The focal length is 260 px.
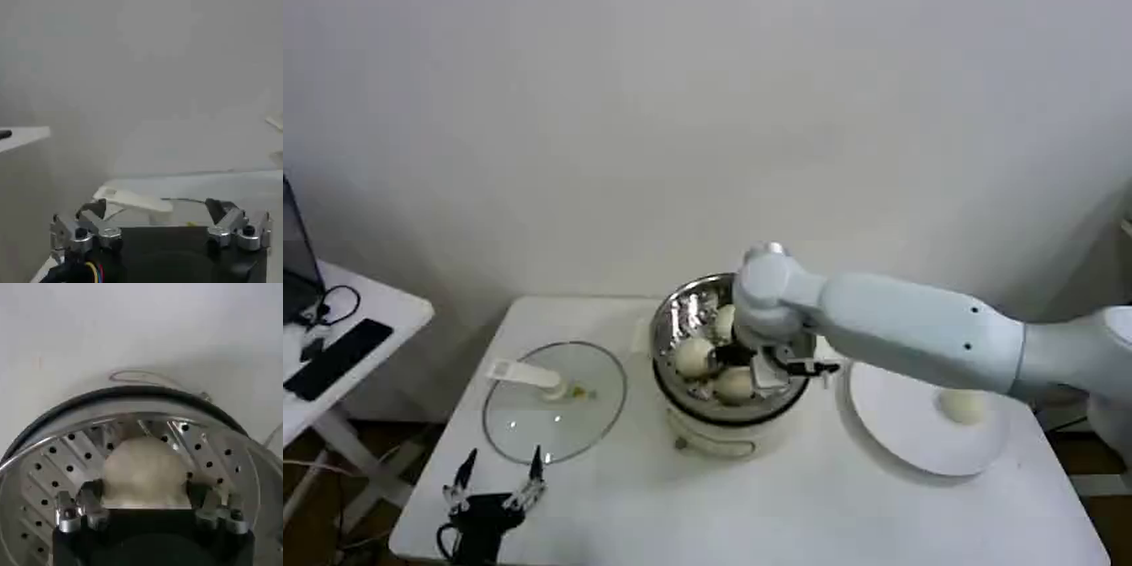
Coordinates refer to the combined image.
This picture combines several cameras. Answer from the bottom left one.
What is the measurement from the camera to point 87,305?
33.3cm

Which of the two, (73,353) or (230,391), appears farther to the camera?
(230,391)

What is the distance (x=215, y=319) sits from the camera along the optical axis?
36.4cm

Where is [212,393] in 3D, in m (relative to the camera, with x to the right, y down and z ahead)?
(0.111, -0.047, 0.404)

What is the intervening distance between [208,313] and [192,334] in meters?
0.04

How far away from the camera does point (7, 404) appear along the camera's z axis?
361 mm

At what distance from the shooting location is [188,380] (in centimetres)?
39.1

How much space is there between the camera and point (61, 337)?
1.119ft

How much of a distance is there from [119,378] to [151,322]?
0.09m

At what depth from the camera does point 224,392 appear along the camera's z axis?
40.5 cm

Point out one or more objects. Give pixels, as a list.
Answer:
- held bun (144, 471)

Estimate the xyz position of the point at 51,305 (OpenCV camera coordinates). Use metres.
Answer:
(-0.116, -0.153, 0.326)

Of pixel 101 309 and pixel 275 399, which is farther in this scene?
pixel 275 399

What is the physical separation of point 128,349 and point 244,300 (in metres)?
0.17

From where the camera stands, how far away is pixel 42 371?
1.159 ft

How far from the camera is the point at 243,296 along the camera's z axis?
35.9 cm

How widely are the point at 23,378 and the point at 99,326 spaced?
129 millimetres

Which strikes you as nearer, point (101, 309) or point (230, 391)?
point (101, 309)
